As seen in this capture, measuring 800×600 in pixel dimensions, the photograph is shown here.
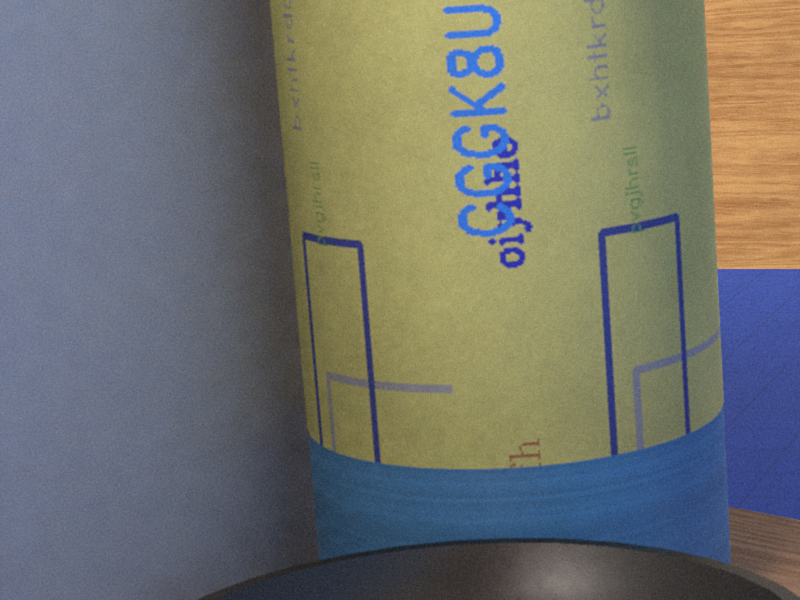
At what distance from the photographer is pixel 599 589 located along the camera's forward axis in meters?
0.407

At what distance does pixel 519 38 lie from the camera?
40.3 centimetres

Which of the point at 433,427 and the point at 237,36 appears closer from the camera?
the point at 433,427

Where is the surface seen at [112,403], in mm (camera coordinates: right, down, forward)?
(-53, 19, 398)

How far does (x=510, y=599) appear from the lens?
1.352 ft

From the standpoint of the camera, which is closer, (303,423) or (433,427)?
(433,427)

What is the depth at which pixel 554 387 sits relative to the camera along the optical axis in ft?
1.367

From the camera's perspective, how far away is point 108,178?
397 mm

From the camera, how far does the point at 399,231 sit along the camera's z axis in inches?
16.36

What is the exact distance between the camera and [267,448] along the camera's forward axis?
0.463 meters

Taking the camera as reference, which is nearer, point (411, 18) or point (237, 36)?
point (411, 18)

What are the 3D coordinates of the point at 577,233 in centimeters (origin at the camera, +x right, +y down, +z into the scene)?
(3.4, -1.3, 41.2)

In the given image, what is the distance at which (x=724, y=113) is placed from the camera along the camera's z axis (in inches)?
63.66

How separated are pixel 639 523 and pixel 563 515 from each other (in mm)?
17

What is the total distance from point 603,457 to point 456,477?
2.9cm

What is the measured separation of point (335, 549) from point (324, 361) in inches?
1.59

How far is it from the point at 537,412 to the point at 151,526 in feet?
0.251

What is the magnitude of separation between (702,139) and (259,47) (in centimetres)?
9.6

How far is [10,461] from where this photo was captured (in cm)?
36.4

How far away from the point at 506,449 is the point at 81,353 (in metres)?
0.086

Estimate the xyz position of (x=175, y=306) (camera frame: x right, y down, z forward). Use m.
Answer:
(-0.044, 0.001, 0.422)

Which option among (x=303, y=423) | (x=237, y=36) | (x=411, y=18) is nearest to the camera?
(x=411, y=18)

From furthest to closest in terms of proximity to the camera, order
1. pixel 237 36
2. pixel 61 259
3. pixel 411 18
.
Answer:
pixel 237 36 → pixel 411 18 → pixel 61 259
